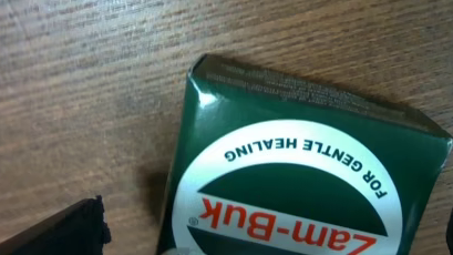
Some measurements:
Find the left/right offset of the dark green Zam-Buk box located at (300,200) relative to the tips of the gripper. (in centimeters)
0.6 to the right
